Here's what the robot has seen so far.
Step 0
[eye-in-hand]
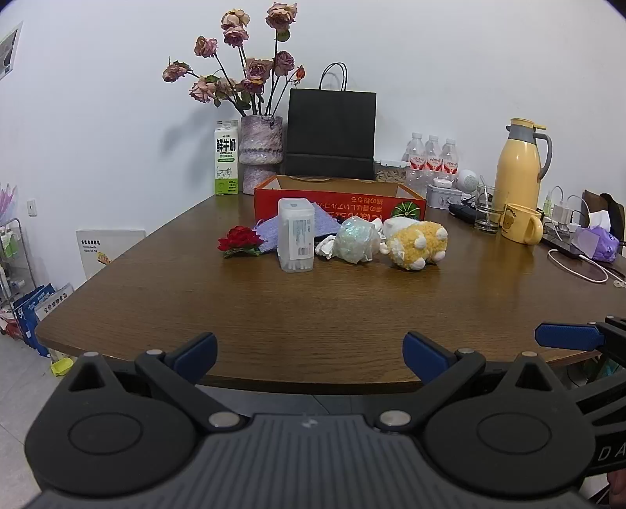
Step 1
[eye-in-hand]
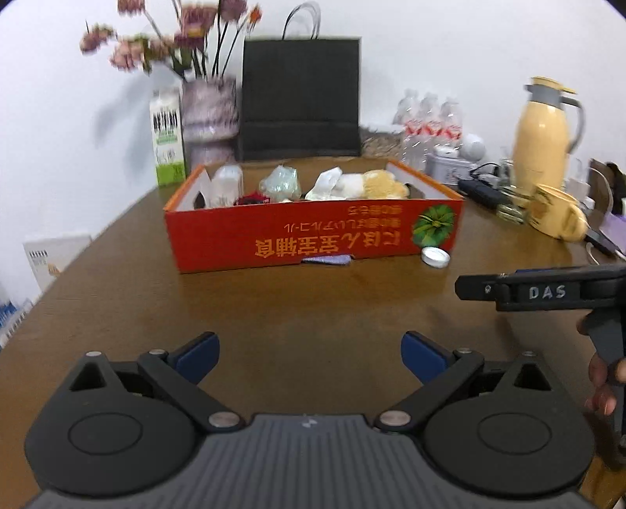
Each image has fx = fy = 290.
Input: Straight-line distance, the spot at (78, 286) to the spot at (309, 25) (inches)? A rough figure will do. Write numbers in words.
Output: Twenty-eight inches.
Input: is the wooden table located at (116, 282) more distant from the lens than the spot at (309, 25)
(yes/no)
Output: No.
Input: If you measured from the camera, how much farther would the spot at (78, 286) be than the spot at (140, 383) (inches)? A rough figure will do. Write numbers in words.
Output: Seven inches.
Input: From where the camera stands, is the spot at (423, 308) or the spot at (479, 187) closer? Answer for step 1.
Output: The spot at (423, 308).
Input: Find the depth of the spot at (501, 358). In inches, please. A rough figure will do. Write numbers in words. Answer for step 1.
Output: Eight inches.
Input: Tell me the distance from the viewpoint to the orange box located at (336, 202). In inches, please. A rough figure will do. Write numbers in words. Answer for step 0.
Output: Twenty-one inches.
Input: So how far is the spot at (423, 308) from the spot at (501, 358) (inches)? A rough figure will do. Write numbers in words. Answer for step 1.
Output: Three inches.
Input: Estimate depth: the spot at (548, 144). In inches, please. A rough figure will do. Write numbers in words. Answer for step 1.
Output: Sixteen inches.
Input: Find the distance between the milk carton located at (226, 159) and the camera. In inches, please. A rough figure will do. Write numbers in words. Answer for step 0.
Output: Thirty-two inches.
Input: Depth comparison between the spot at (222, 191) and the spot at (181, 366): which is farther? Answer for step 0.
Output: The spot at (222, 191).
